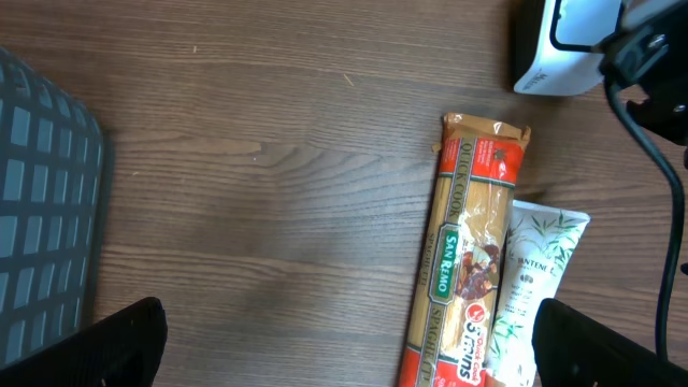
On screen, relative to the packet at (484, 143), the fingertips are lower.
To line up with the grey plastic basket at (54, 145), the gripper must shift left.
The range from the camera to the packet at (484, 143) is 36.2 centimetres.
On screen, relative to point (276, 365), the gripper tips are higher.
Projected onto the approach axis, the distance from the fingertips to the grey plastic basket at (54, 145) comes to 18.9 centimetres.
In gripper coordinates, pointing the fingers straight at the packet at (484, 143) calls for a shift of 14.4 centimetres to the right and 3.9 centimetres down.
